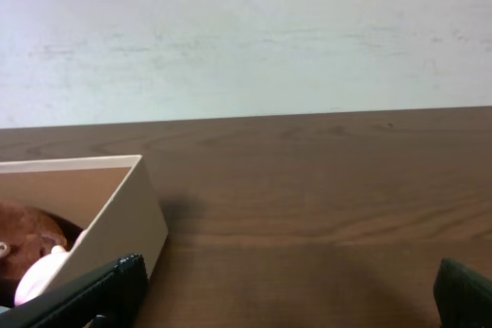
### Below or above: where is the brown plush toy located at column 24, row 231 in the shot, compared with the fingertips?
Above

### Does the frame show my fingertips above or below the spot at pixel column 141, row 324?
Above

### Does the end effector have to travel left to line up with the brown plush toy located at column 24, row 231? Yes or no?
Yes

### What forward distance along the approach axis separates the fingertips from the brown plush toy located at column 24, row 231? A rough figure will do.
Around 14 cm

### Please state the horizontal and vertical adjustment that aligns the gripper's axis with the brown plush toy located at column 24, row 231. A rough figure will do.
Left 23 cm; down 9 cm

